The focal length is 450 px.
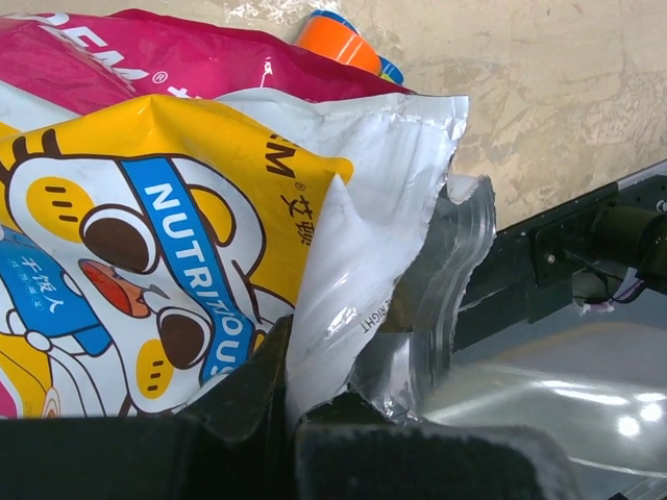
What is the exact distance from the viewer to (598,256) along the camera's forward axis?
1.670 ft

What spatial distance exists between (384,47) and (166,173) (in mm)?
289

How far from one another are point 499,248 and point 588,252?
11.8cm

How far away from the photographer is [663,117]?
1.693ft

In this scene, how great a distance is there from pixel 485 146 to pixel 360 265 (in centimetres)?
37.7

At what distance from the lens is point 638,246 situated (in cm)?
45.6

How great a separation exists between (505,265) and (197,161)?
1.365 ft

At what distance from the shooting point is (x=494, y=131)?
43.5 cm

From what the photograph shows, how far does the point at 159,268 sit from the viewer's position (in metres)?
0.146

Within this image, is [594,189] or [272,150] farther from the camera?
[594,189]

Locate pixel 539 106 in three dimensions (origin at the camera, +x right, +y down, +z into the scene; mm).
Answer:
(203, -142, 447)

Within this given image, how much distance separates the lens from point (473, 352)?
500 millimetres

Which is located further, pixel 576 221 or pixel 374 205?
pixel 576 221

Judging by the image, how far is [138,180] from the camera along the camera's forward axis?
13.7 cm

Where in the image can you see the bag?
(133, 207)

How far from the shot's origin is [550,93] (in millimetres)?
447

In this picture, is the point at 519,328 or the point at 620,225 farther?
the point at 519,328

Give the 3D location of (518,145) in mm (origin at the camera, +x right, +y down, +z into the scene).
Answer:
(184, -104, 451)
